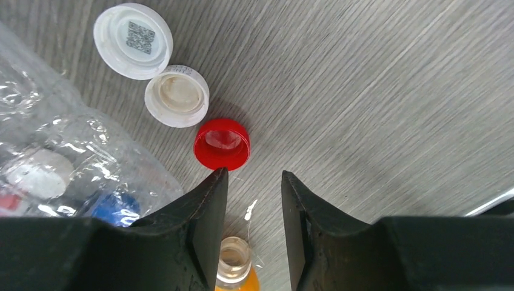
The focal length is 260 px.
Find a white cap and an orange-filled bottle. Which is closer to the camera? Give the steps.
White cap: pixel (133, 36), depth ≈ 11.8 cm
Orange-filled bottle: pixel (236, 277), depth ≈ 18.7 cm
Comparison: 11.8 < 18.7
Closer: white cap
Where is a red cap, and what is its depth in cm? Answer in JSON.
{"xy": [222, 142], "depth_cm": 15.8}
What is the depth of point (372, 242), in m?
0.040
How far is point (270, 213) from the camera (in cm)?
20.7
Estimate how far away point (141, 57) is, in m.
0.121
